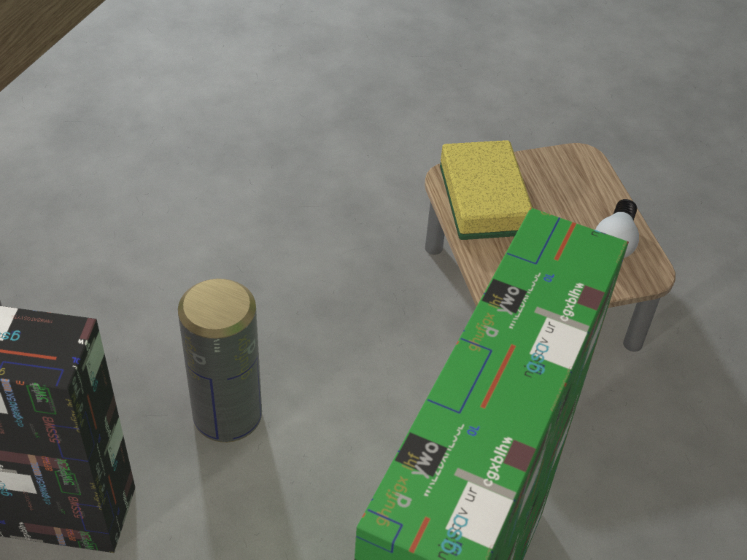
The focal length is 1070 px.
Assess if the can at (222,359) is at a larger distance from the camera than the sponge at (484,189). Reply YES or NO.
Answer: NO
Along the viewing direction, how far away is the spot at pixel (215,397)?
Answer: It's roughly 0.766 m from the lens.
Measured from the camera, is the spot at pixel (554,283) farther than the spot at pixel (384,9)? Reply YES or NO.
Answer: NO
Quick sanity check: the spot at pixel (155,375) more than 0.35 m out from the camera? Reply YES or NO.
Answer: YES
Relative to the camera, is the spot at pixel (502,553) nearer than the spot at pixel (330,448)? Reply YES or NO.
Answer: YES
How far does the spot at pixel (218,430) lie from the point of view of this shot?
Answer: Looks like 0.798 m.
